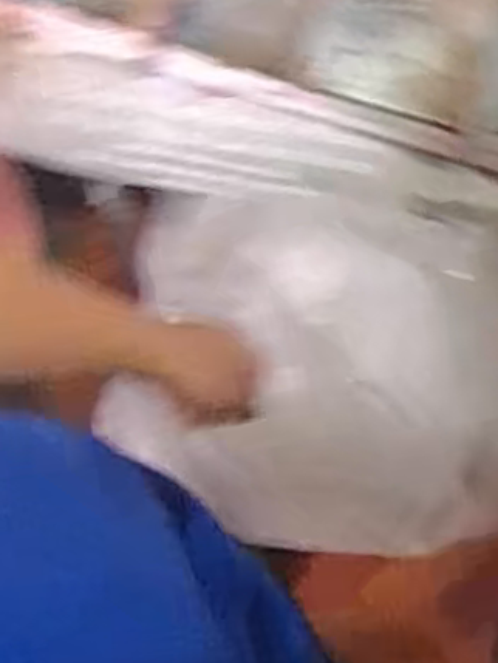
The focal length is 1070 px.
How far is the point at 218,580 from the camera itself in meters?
0.588

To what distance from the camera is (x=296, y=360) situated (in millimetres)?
962

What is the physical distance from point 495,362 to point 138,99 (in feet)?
1.580

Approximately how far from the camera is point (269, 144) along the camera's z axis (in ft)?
2.531

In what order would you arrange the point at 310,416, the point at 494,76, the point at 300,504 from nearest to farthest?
1. the point at 494,76
2. the point at 310,416
3. the point at 300,504

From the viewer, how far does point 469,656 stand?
1406 millimetres

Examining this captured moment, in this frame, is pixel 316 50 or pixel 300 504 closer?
pixel 316 50

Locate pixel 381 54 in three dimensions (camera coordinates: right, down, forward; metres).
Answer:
(0.095, -0.199, 0.762)

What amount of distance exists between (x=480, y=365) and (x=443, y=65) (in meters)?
0.404

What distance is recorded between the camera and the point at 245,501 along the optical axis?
1.098 m

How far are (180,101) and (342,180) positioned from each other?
131mm

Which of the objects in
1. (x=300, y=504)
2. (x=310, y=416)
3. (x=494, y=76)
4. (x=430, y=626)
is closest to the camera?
(x=494, y=76)

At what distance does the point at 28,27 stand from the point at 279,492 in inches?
20.53

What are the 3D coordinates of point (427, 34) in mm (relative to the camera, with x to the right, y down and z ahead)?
(129, -214, 761)

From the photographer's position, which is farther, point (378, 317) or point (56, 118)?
point (378, 317)

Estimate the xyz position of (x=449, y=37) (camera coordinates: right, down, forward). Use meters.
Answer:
(0.144, -0.211, 0.758)

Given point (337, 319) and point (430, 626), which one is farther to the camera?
point (430, 626)

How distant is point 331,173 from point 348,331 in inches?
13.76

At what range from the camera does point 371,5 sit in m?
0.773

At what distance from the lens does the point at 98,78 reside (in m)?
0.792

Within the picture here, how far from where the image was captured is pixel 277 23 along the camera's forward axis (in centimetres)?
76.7

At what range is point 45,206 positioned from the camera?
1047mm

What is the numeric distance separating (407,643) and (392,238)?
25.58 inches
